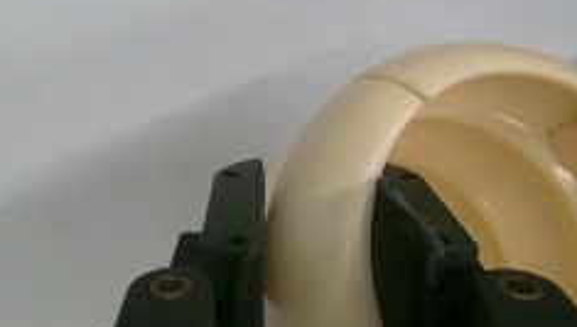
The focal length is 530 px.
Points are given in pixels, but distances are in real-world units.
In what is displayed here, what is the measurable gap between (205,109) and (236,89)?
0.053ft

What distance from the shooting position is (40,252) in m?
0.174

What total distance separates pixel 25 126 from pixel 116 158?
0.032 meters

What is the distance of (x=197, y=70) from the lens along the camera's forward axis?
0.696ft

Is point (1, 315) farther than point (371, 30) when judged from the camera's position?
No

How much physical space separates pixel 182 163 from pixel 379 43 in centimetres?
10.7

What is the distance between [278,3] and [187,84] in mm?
57

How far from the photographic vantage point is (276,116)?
21.7 cm

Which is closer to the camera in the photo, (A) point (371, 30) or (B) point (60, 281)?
(B) point (60, 281)

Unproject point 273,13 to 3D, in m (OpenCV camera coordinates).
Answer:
(-0.006, -0.063, 0.231)

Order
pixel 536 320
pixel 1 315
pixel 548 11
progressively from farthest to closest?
pixel 548 11, pixel 1 315, pixel 536 320

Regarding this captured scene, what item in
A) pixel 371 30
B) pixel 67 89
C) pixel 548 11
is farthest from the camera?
pixel 548 11

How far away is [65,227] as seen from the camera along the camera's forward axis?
7.03 inches

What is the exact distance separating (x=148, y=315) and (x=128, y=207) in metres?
0.127

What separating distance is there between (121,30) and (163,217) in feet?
0.246

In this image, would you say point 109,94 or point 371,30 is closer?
point 109,94

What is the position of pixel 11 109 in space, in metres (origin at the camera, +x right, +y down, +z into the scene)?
(-0.097, -0.019, 0.185)

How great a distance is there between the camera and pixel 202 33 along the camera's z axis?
21.8 cm

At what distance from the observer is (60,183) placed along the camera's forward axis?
0.183m

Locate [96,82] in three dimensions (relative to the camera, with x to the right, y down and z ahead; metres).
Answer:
(-0.071, -0.030, 0.198)

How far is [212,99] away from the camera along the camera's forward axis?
210mm

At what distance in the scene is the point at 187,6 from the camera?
0.721 ft

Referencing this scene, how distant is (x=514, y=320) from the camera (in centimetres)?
6.5
